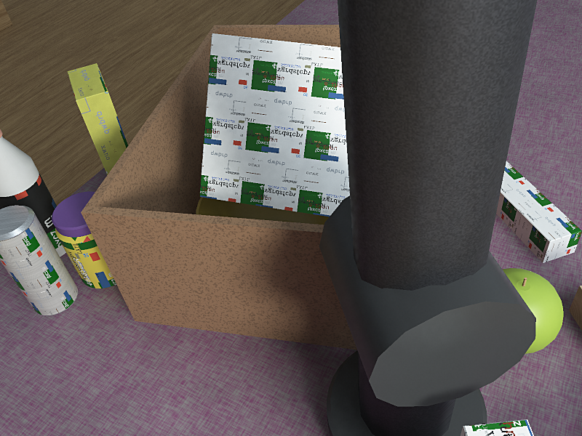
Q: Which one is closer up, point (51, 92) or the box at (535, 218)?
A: The box at (535, 218)
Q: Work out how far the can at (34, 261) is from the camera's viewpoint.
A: ~22.6in
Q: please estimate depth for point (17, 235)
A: ~21.5in
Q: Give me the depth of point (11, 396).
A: ~22.0in
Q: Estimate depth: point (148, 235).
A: ~19.7in
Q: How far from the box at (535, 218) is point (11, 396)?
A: ~23.8in
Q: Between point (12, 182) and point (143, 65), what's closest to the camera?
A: Point (12, 182)
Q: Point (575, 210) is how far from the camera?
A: ~26.6in
